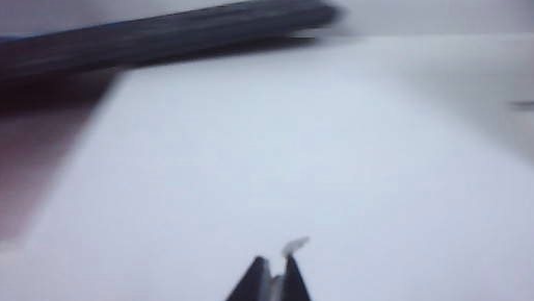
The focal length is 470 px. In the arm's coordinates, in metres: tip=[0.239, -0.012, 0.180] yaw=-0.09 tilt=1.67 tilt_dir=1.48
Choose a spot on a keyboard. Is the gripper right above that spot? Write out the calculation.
Keyboard: pixel (160, 35)
Spot straight below the gripper: below the picture
Gap right in the picture ≈ -0.145 m
Gap up in the picture ≈ 0.356 m
Picture right, in the arm's axes = (cos(yaw), sin(yaw)) = (cos(-0.09), sin(-0.09)) = (0.996, -0.090)
Picture up, in the arm's axes = (-sin(yaw), cos(yaw)) = (0.090, 0.996)
Move = gap right · picture right + gap up · picture up = -0.145 · (0.996, -0.090) + 0.356 · (0.090, 0.996) = (-0.112, 0.368) m
Goal = tip + move = (0.239, -0.012) + (-0.112, 0.368) = (0.127, 0.356) m
Length of the move = √((-0.112)² + 0.368²) = 0.385 m
Lined up (within 0.02 m)? 0.385 ≥ 0.02, so no
